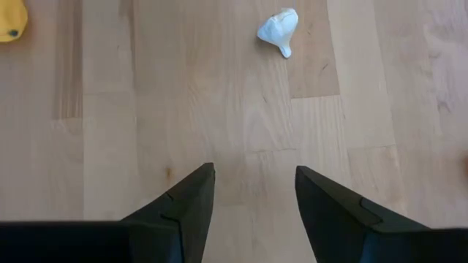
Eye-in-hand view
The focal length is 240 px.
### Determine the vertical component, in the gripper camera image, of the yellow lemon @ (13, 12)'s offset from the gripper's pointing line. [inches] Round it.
3 up

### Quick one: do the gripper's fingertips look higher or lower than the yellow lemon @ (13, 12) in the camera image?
lower

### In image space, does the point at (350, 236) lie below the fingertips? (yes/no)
yes

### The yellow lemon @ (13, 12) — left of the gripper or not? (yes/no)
yes

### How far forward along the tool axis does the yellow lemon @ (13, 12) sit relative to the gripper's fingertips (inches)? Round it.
5

